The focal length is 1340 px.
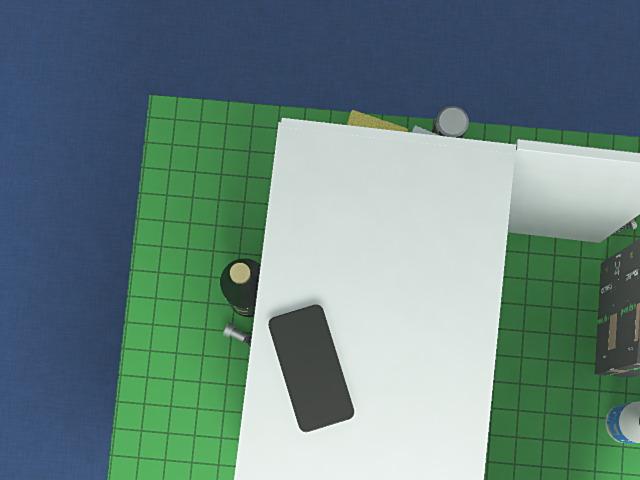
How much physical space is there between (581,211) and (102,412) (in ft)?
4.317

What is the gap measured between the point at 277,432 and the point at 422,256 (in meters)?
0.285

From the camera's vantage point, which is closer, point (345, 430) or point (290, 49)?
point (345, 430)

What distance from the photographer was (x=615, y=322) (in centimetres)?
215.1

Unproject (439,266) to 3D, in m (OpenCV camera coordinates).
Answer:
(0.150, 0.033, 1.688)

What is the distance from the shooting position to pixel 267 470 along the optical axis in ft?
5.408

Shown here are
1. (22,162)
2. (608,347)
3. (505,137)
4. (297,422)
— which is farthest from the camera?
(22,162)

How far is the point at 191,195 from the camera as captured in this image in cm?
232.6

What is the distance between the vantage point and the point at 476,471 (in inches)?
64.93

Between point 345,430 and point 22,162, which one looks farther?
point 22,162

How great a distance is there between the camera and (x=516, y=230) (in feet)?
7.509

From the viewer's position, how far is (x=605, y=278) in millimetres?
2259

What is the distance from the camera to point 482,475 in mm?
1649

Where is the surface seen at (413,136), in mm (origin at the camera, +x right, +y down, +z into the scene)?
(119, -132, 1713)

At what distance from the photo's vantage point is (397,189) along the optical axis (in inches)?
67.03

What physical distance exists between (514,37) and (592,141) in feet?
2.595

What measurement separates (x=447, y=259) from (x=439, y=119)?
568mm
